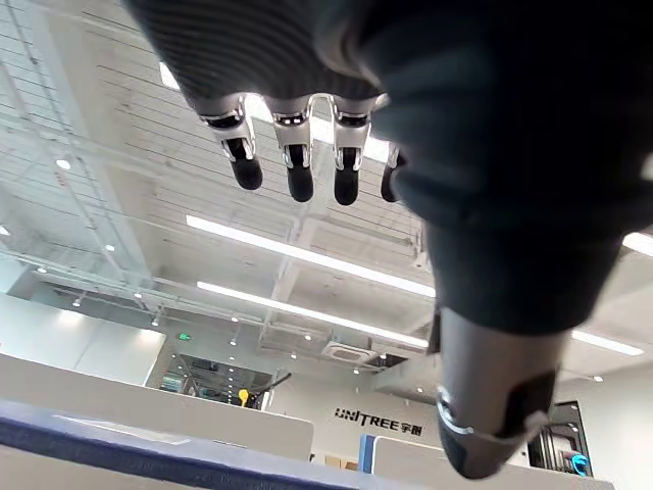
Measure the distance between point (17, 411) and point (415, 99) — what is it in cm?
16.1

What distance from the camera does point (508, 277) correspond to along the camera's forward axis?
1.86 inches

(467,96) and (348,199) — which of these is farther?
(348,199)

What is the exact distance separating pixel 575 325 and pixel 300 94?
0.07 meters

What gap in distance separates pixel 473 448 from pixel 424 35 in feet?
0.23

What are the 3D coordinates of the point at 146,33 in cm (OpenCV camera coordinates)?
(-3.5, -4.1, 5.7)

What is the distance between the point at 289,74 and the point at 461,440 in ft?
0.26

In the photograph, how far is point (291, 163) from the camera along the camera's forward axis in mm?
144

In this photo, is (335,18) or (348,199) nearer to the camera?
(335,18)

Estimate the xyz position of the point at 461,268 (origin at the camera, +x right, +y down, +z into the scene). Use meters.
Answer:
(0.021, 0.002, 0.051)

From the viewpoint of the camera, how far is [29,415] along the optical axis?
10.5cm

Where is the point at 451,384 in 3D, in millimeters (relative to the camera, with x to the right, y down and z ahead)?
(23, 26, 62)

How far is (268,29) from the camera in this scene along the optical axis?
53 millimetres

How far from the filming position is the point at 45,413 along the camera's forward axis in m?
0.11

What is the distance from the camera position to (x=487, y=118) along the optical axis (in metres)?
0.04

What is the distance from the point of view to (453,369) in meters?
0.06

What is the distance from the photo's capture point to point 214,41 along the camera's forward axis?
5.6cm

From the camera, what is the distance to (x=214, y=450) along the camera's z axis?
12.7 centimetres
